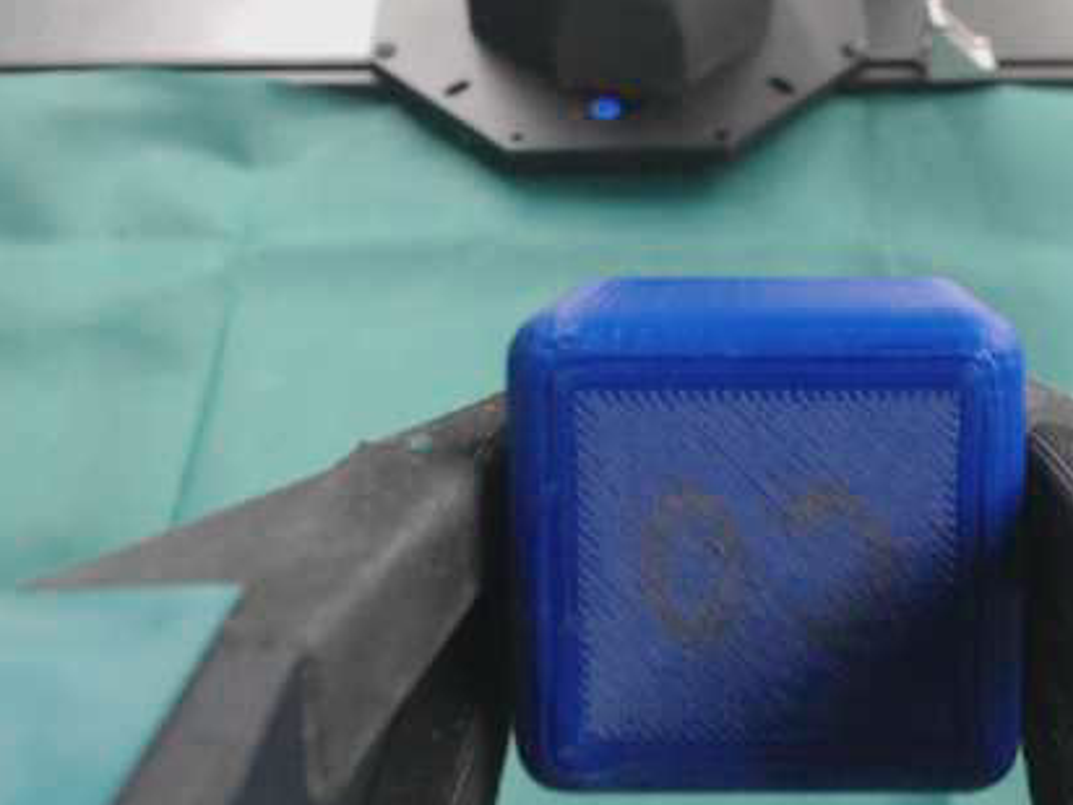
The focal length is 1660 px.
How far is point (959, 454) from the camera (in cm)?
13.7
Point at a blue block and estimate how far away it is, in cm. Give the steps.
Location: (769, 472)
Edges: (514, 534), (1011, 534)
Apparent span = 1011 - 514 = 497 px
True span ≈ 4.2 cm
Distance = focal length × true span / apparent span = 1660 × 4.2 / 497 = 14.0 cm
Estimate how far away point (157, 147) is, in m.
0.641
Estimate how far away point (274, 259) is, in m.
0.605
